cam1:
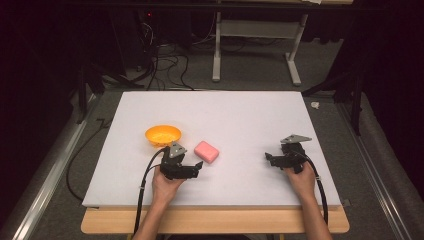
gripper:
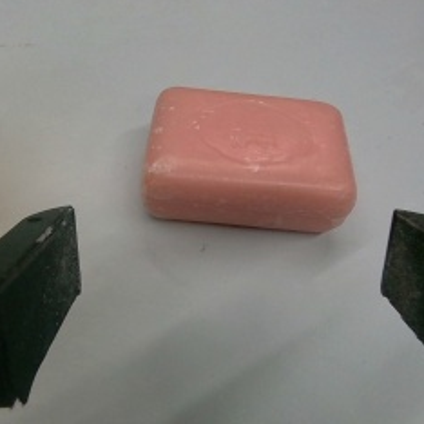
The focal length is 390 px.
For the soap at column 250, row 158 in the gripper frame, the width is 73 millimeters.
